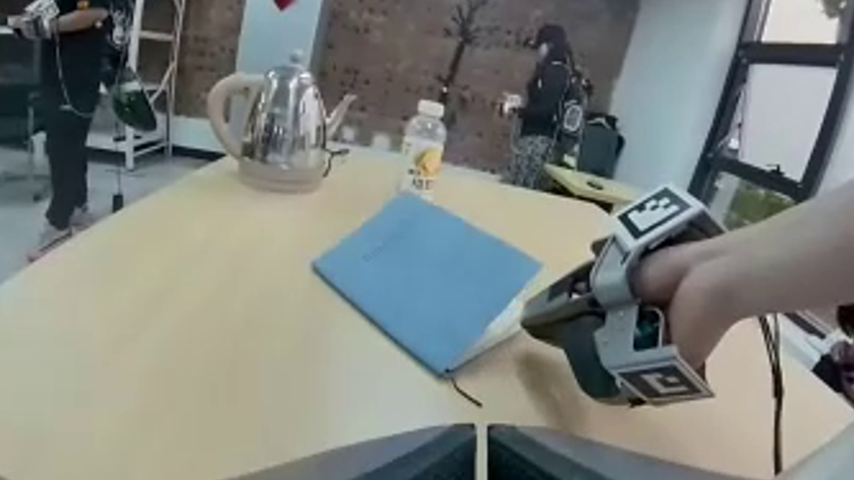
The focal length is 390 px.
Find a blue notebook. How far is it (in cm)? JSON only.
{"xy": [421, 270], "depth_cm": 38.4}
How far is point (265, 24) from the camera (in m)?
2.232
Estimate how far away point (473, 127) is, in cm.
333.8
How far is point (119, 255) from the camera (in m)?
0.331
